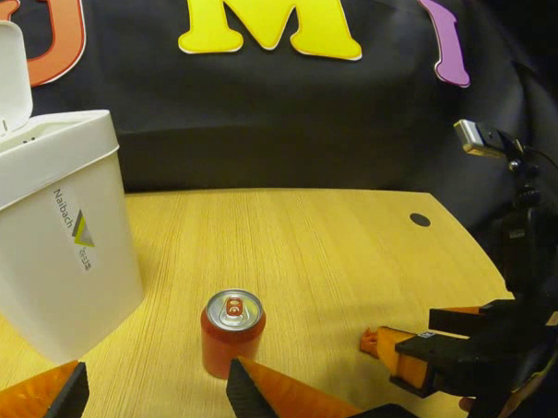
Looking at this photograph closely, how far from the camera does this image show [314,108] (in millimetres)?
553

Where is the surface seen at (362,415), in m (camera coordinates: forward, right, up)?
(0.079, 0.039, -0.077)

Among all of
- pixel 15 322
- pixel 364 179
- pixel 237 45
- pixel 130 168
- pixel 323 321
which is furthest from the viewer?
pixel 364 179

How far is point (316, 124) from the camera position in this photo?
0.579 meters

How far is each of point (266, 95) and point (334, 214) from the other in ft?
0.968

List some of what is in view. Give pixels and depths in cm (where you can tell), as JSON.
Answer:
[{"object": "stand", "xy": [527, 197]}, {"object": "red pop can", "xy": [231, 333], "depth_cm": 23.5}, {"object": "white desktop bin", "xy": [39, 249], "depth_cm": 18.3}]

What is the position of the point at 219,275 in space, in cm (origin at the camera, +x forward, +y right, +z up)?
(43.5, -8.9, -11.6)

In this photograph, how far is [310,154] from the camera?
2.058 ft

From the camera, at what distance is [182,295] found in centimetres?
38.8

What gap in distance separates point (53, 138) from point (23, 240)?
3.91 inches

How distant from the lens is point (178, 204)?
61.3 centimetres

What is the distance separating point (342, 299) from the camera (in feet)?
1.352

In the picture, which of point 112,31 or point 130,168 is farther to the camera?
point 130,168

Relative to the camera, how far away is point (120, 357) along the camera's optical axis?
27.2 cm

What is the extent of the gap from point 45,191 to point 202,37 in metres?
0.420

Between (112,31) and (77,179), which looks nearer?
(77,179)

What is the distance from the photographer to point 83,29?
1.205ft

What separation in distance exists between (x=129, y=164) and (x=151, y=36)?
30.3cm
